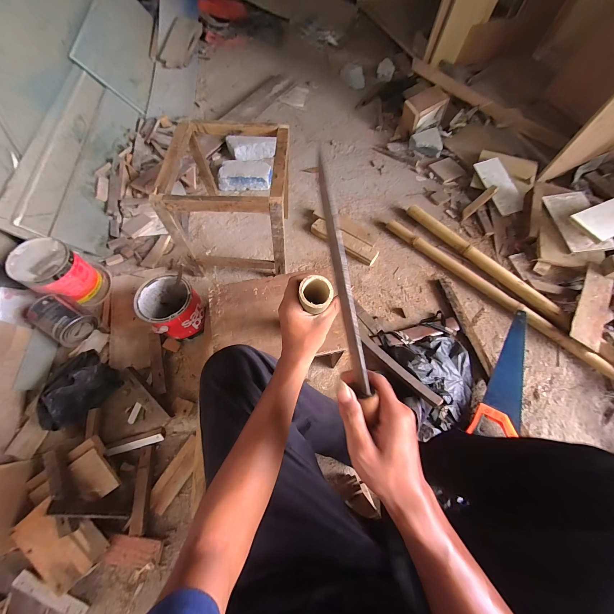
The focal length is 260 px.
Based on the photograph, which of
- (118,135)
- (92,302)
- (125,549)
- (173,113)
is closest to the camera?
(125,549)

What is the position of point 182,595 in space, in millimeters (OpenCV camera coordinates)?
(-109, 252, 228)

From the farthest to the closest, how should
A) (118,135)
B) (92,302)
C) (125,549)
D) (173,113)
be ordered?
(173,113) > (118,135) > (92,302) > (125,549)

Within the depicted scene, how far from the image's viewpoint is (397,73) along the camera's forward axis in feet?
4.848

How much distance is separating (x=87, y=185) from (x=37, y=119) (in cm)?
25.5

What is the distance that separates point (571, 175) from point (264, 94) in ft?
4.875

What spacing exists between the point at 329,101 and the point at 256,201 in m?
1.189

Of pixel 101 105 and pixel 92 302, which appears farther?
pixel 101 105

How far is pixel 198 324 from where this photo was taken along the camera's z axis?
2.537 ft

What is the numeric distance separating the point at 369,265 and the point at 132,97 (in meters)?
1.436

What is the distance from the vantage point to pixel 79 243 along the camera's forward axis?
86.8cm

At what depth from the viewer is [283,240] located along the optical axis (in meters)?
0.736

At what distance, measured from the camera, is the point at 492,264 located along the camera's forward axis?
0.921m

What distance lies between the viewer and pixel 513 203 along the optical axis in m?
1.009

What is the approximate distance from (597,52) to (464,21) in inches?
23.62

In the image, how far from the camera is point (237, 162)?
1059mm

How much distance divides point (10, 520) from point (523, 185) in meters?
1.888

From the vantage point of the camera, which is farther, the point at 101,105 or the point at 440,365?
the point at 101,105

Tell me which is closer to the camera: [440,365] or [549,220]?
[440,365]

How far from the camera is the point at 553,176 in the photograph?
3.583 feet

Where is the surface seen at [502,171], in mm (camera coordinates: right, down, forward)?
(784, -543, 1047)

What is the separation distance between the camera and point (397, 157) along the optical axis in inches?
47.17

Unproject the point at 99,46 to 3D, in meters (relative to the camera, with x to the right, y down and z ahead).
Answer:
(-0.946, -1.183, 1.187)
